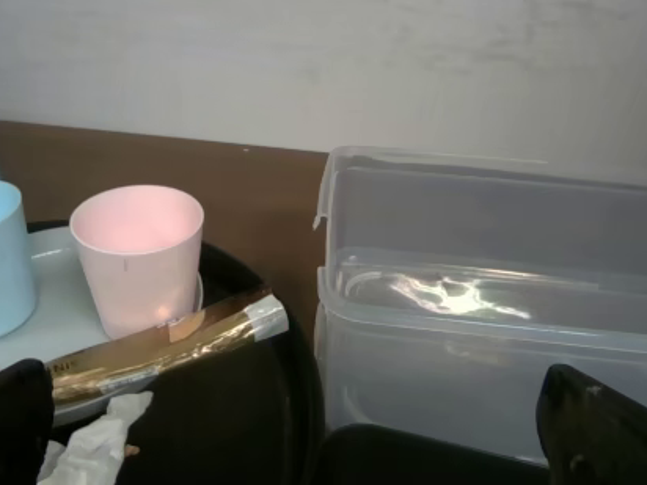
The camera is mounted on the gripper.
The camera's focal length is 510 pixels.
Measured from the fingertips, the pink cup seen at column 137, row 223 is 26.0cm away.
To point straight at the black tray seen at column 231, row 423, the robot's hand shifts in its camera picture down.
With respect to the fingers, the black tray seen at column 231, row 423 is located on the left.
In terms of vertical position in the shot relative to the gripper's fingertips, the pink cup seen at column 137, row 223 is further up.
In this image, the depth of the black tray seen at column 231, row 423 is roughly 28.1cm.
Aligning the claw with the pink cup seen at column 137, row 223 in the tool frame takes 10.3cm to the left and 8.0cm down.
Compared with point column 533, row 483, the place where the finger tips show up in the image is higher.
